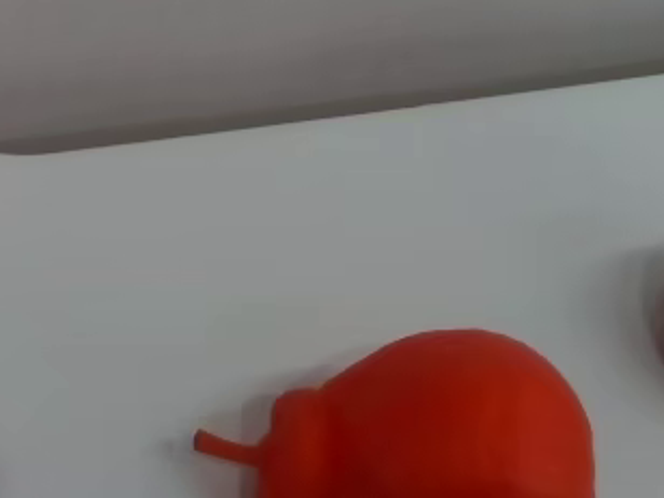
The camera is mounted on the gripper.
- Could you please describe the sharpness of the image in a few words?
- Somewhat soft and slightly blurry
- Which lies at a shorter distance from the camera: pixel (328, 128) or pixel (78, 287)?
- pixel (78, 287)
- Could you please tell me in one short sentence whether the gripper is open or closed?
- The gripper can't be seen in this photo, so I can't tell.
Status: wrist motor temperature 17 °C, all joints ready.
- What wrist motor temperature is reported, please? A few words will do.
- 17 °C
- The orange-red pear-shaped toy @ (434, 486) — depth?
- 0.320 m
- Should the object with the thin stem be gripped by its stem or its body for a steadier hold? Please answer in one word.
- Body
